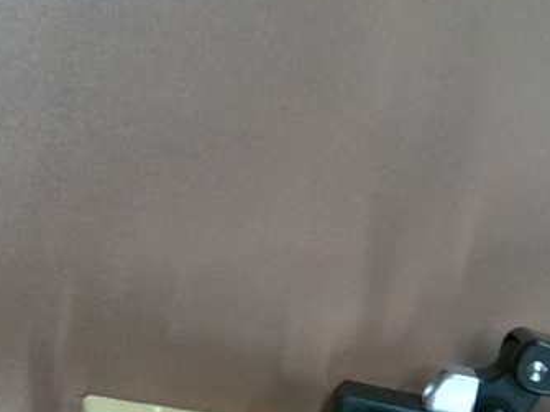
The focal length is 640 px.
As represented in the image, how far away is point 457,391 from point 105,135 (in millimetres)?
118

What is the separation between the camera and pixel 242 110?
18.1 centimetres

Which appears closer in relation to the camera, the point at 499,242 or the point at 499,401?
the point at 499,401

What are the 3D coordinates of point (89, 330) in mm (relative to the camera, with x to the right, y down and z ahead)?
(-51, 34, 170)

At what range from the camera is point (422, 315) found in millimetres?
205

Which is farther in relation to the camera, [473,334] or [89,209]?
[473,334]

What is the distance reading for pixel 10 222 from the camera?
16.2 cm

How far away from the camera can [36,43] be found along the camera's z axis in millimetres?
163

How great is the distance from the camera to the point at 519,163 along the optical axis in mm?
213

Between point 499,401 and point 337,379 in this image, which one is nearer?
point 499,401

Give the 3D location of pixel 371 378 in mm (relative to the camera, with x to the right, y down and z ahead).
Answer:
(31, 55, 200)

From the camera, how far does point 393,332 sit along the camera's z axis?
20.2 centimetres

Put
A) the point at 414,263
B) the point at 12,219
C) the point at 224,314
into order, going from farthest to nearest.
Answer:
the point at 414,263 → the point at 224,314 → the point at 12,219

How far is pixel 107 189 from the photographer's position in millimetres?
170

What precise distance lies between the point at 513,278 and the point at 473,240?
21mm

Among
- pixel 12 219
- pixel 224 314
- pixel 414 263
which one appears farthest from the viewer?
pixel 414 263

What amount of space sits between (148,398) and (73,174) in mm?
66

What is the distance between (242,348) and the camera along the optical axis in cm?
18.5

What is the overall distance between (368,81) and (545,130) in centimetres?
6.7

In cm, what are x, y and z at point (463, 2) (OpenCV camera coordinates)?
(5.8, -6.2, 20.3)

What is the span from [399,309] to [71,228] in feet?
0.340

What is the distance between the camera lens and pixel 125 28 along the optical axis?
0.170m

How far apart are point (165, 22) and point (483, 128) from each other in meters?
0.105
